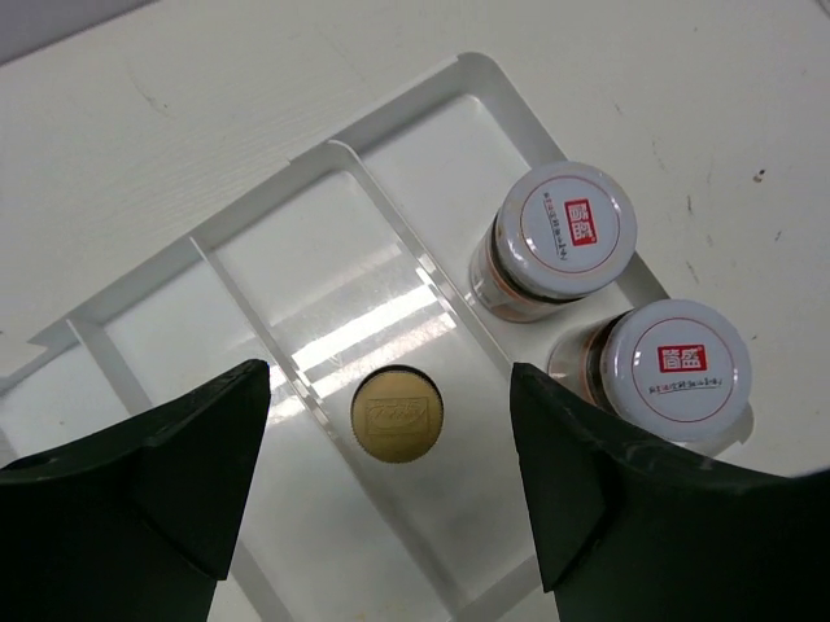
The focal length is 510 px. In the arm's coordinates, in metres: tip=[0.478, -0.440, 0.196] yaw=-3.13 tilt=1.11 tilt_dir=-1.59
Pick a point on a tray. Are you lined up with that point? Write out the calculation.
Tray: at (330, 275)
Where the gripper would land if it went straight down: (386, 375)
Offset right in the image ≈ -0.034 m
Offset up in the image ≈ 0.076 m
Image right, in the arm's axes = (cos(yaw), sin(yaw)) = (cos(-3.13), sin(-3.13)) = (-1.000, -0.012)
Image up, in the arm's axes = (-sin(yaw), cos(yaw)) = (0.012, -1.000)
Move = offset right × image right + offset up × image up = -0.034 × (-1.000, -0.012) + 0.076 × (0.012, -1.000) = (0.035, -0.076) m
Target = tip + move = (0.478, -0.440) + (0.035, -0.076) = (0.513, -0.516) m
Length of the move = √(0.035² + (-0.076)²) = 0.084 m
Lined up (within 0.02 m)? 0.084 ≥ 0.02, so no
